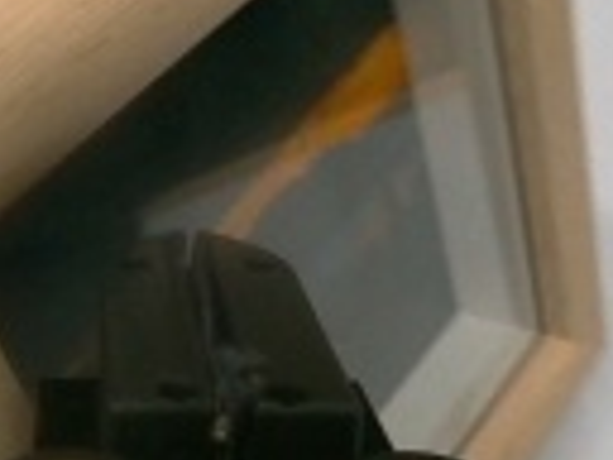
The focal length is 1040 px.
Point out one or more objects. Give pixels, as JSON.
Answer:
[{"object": "glass", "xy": [366, 155]}]

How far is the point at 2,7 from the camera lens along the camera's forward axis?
0.302 ft

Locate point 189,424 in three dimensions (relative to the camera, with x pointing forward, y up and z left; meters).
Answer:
(0.077, -0.014, 0.009)

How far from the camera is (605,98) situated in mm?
259

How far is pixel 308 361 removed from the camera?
0.08 meters

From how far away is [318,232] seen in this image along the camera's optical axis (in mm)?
150

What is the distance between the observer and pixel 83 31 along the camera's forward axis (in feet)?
0.32

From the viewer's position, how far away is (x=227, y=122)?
13.2cm

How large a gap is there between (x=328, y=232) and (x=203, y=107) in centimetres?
3.2

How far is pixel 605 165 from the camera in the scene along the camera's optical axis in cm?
24.5

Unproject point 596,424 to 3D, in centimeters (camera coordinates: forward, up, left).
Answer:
(20.1, -3.5, -5.1)

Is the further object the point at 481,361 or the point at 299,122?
the point at 481,361

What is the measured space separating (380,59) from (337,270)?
0.03m

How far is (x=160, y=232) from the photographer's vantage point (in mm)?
119

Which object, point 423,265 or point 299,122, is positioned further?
point 423,265

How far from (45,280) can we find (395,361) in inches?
3.40
